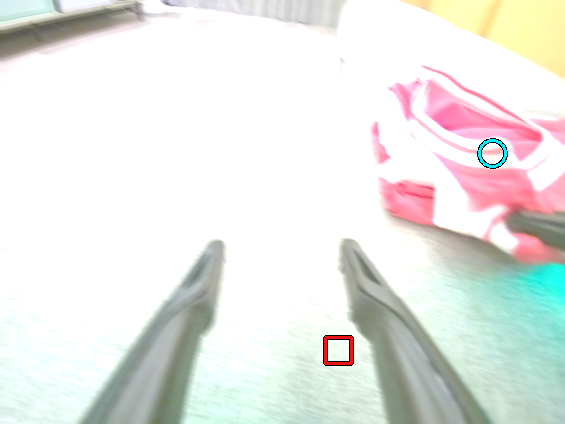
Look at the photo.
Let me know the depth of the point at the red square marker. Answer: 131 mm
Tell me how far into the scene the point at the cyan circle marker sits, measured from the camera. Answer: 156 mm
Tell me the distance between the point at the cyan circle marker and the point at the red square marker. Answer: 133 mm
